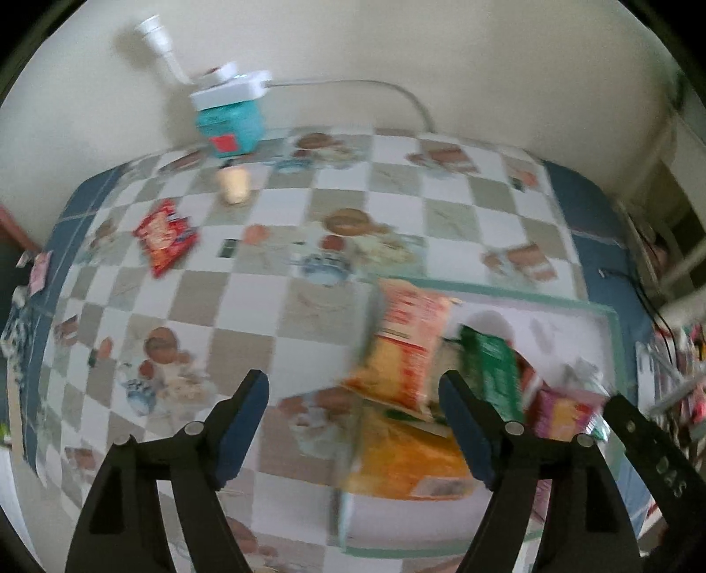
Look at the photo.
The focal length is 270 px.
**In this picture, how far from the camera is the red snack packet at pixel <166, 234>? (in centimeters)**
25.7 centimeters

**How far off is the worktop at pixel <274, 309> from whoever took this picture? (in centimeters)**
24.6 centimeters

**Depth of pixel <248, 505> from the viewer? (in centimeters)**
17.4 centimeters

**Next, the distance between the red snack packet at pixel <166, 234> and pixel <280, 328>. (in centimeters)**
18.6 centimeters

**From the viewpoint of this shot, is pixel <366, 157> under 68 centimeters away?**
yes

